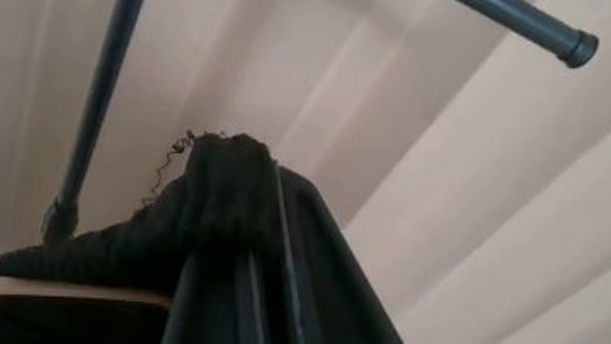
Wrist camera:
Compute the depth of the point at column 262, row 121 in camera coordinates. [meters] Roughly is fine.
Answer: Approx. 0.73 m.
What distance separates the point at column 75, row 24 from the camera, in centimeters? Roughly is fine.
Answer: Approx. 65 cm.
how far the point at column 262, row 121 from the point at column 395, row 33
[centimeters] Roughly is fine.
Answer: Approx. 20 cm.
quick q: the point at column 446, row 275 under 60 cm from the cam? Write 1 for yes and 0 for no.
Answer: 0
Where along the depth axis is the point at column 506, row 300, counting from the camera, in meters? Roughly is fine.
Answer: Approx. 0.91 m.
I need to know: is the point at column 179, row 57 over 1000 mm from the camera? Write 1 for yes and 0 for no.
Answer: 0
